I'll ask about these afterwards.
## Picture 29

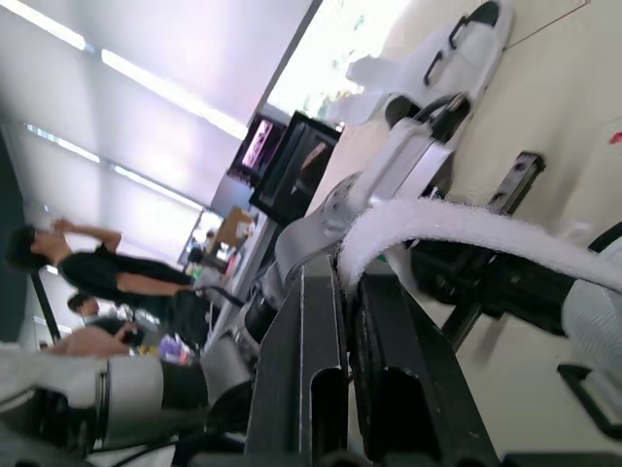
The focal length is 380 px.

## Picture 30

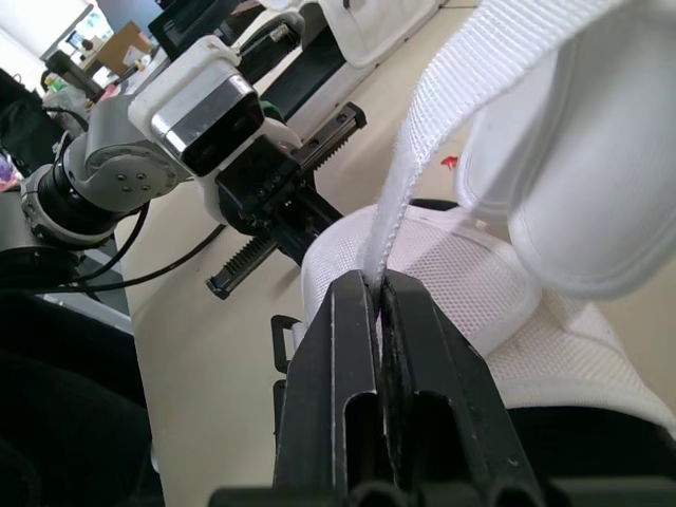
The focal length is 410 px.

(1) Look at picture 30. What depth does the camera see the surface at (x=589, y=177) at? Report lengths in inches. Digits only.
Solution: 3.5
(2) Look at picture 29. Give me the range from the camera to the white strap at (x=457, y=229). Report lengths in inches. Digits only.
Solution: 3.0
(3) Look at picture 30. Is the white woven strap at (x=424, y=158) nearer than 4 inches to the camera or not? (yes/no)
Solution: Yes.
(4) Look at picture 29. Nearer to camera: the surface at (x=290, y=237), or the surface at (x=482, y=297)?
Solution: surface at (x=482, y=297)
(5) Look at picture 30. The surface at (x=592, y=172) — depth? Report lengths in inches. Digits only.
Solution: 3.5
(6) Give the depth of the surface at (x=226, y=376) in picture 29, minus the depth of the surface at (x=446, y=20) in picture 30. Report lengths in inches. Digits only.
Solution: -2.4
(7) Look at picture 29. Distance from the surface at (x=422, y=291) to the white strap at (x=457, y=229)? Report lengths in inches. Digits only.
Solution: 5.3
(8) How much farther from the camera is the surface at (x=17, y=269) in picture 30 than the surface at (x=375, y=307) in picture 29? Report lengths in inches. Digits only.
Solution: 8.8
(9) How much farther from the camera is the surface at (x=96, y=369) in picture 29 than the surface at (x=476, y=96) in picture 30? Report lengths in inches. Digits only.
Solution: 8.0
